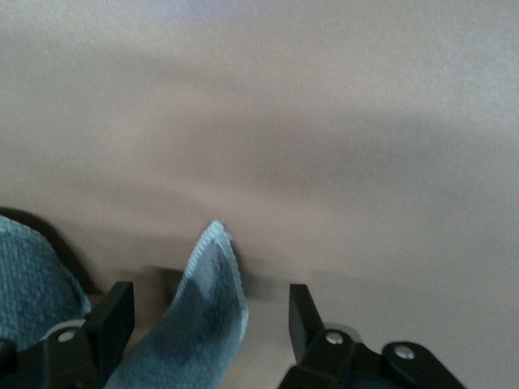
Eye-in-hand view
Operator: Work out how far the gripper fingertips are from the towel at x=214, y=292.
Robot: 0.3 inches
